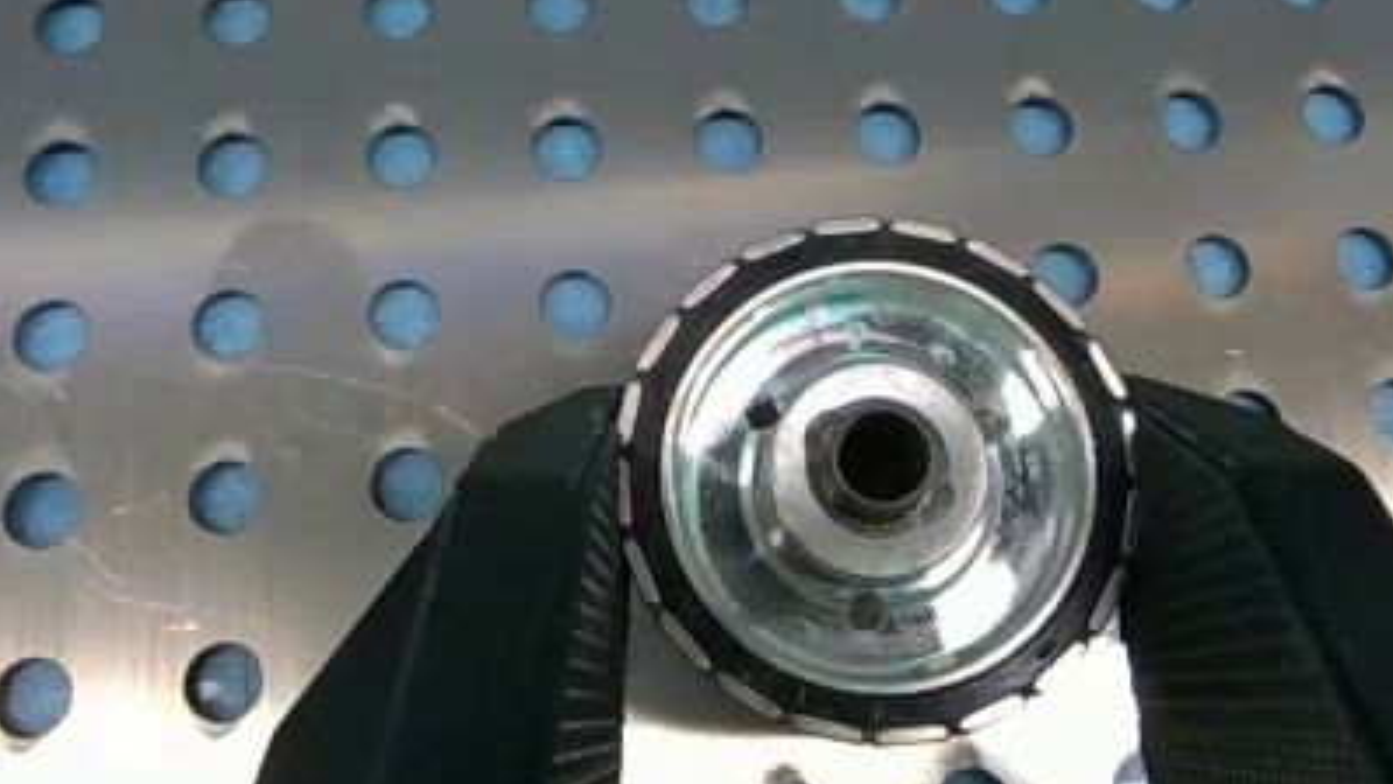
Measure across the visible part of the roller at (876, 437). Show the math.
Real span ≈ 3.5 cm
Opposite edges: (876, 222), (876, 740)
Span in the image = 740 − 222 = 518 px
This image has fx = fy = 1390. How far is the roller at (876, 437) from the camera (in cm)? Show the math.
Distance from the camera = focal length × real span / span in the image = 1390 × 3.5 / 518 = 9.4 cm
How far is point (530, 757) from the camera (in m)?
0.063
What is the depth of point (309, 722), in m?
0.067
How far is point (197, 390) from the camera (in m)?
0.133
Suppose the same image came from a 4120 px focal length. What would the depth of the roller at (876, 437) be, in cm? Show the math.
Distance from the camera = focal length × real span / span in the image = 4120 × 3.5 / 518 = 27.8 cm
